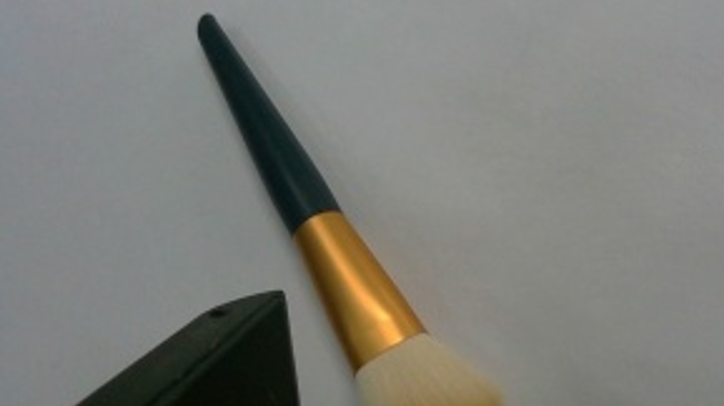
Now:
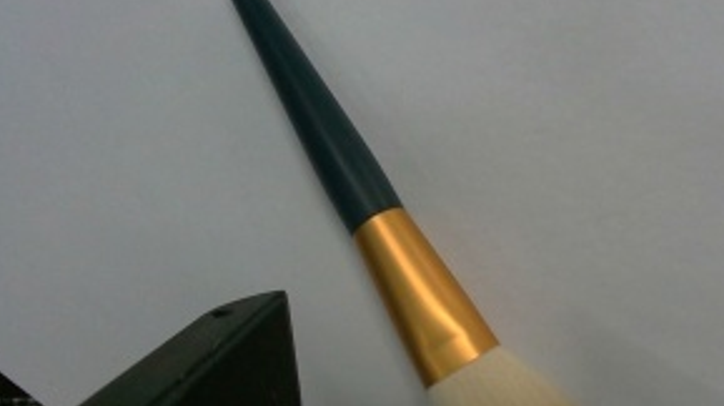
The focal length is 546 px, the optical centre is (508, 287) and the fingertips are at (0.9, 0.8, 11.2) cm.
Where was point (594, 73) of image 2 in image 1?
[519, 103]
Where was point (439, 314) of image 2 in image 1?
[368, 303]
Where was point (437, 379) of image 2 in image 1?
[364, 363]
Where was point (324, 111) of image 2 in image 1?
[276, 135]
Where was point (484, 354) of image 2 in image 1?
[409, 339]
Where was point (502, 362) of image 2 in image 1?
[426, 345]
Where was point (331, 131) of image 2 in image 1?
[281, 150]
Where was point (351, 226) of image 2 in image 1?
[292, 228]
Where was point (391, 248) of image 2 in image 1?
[325, 245]
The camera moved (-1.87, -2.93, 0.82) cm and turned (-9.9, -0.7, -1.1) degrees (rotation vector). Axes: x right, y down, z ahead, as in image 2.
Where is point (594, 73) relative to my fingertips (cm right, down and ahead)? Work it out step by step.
Same point in image 1: (519, 103)
Lens distortion: small
With the camera's turn undone = (519, 103) rotated by (9.9, 0.7, 1.1) degrees = (532, -9)
Disparity in y = -9 - 73 = -82 px
Pixels from centre = -9 - 287 = -296 px
Depth = (focal length · move down - pixels from centre · move ahead) / disparity = (546 · (-2.93) - (-296) · 0.82) / (-82) = (-1599.78 - (-242.72)) / (-82) = -1357.06 / (-82) = 16.5 cm
Right of the camera = (x - centre x) · depth / focal length = (594 - 508) · 16.5 / 546 = 2.6 cm
Down from the camera = (y - centre y) · depth / focal length = (73 - 287) · 16.5 / 546 = -6.5 cm
Offset = (right, down, depth) - fingertips = (2.6, -6.5, 16.5) - (0.9, 0.8, 11.2) = (1.7, -7.3, 5.3) cm
Would the fingertips close on that exact spot? no
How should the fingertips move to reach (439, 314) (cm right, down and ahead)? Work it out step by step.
Same point in image 1: (368, 303)
Lens distortion: small
With the camera's turn undone = (368, 303) rotated by (9.9, 0.7, 1.1) degrees = (374, 206)
Disparity in y = 206 - 314 = -108 px
Pixels from centre = 206 - 287 = -81 px
Depth = (focal length · move down - pixels from centre · move ahead) / disparity = (546 · (-2.93) - (-81) · 0.82) / (-108) = (-1599.78 - (-66.42)) / (-108) = -1533.36 / (-108) = 14.2 cm
Right of the camera = (x - centre x) · depth / focal length = (439 - 508) · 14.2 / 546 = -1.8 cm
Down from the camera = (y - centre y) · depth / focal length = (314 - 287) · 14.2 / 546 = 0.7 cm
Offset = (right, down, depth) - fingertips = (-1.8, 0.7, 14.2) - (0.9, 0.8, 11.2) = (-2.7, -0.1, 3.0) cm
Would the fingertips close on that exact spot? no
